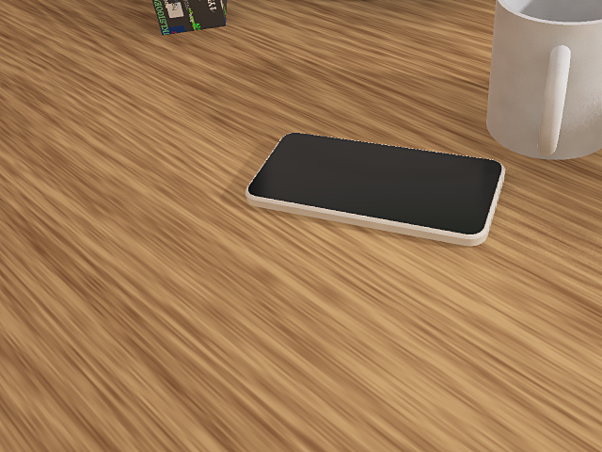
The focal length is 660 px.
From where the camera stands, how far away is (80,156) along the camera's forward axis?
18.04 inches

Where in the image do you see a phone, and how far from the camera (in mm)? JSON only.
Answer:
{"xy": [381, 186], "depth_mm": 382}

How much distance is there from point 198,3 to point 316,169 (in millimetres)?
244

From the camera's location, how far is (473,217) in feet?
1.163

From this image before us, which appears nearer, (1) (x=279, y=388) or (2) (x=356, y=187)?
(1) (x=279, y=388)

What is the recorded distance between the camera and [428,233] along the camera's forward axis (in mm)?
353

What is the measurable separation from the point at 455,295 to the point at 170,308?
5.74 inches

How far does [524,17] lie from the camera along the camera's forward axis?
34.8 centimetres

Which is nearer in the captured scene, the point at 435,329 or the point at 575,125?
the point at 435,329

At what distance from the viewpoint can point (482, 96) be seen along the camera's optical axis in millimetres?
451

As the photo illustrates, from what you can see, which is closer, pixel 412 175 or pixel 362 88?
pixel 412 175

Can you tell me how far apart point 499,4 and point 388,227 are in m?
0.138

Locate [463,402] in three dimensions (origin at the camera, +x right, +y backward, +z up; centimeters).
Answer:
(7.0, -28.4, -7.6)

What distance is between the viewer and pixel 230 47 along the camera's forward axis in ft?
1.802

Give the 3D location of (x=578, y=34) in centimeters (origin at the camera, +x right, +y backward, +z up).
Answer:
(14.2, -33.9, 9.8)

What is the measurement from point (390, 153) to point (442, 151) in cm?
3.5

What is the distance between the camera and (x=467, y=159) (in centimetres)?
39.0

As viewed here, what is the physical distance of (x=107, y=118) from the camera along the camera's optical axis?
49.1 cm
